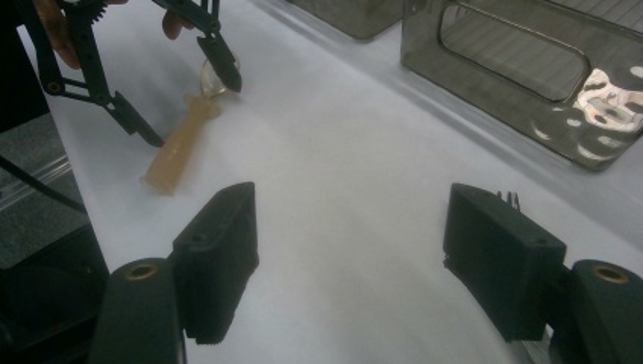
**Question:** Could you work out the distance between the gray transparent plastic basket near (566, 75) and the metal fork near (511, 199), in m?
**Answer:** 0.104m

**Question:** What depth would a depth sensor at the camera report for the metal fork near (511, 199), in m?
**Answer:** 0.181m

